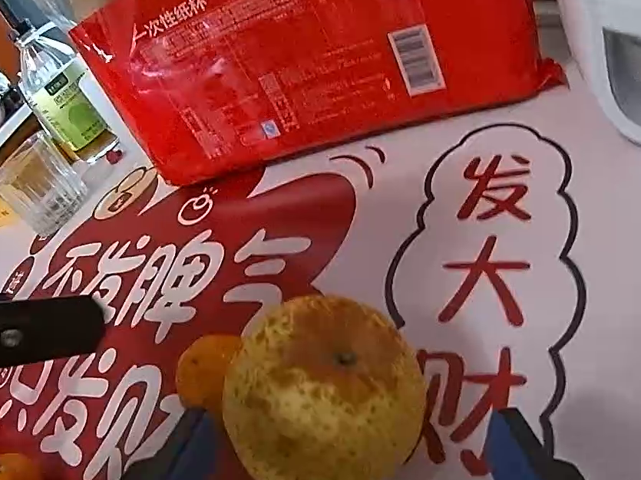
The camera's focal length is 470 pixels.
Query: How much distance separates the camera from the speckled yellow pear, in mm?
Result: 125 millimetres
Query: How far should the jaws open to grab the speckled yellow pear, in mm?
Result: 61 millimetres
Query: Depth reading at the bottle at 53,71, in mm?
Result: 411 millimetres
